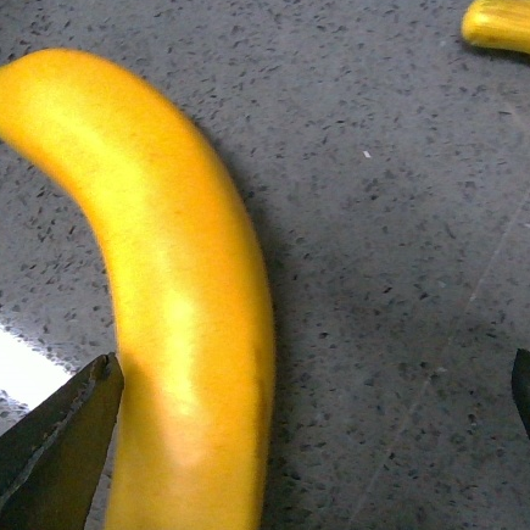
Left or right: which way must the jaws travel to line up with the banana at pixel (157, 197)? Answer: left
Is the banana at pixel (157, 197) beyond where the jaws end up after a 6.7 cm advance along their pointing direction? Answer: no
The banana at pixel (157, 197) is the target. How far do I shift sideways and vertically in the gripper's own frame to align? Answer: left by 3.3 cm; up by 2.4 cm
